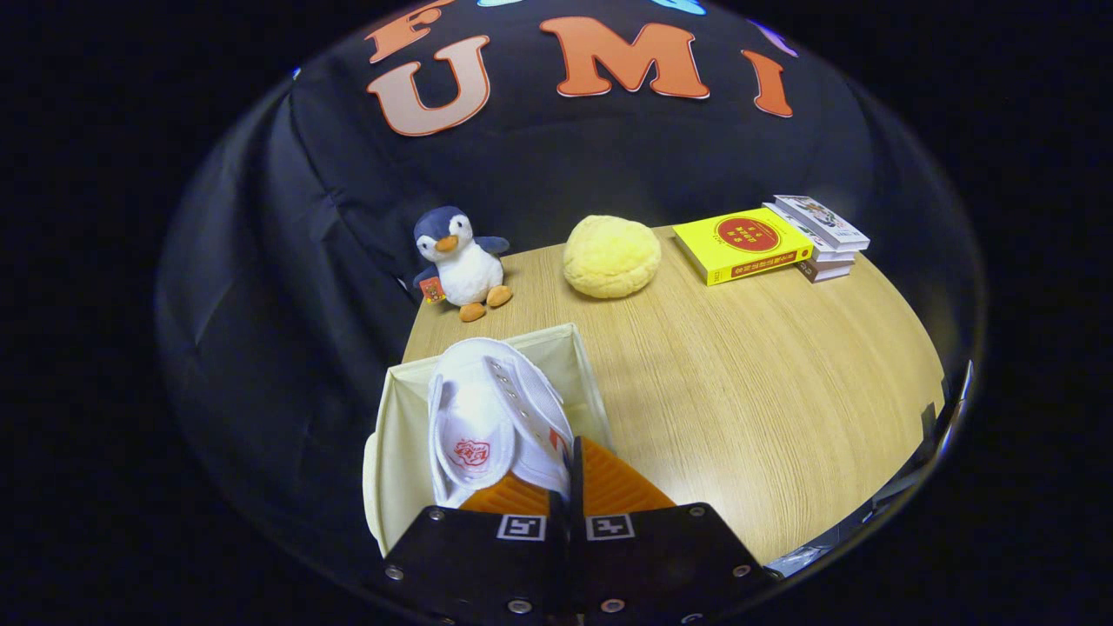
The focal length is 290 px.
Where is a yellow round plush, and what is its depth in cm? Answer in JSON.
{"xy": [612, 250], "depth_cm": 40.6}
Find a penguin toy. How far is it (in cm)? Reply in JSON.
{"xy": [462, 253], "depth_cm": 44.6}
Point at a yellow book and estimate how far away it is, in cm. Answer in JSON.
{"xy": [740, 244], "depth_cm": 44.1}
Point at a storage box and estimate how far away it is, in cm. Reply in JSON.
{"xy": [396, 453], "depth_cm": 21.4}
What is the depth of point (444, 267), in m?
0.451
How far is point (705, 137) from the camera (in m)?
0.465
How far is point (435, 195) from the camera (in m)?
0.603
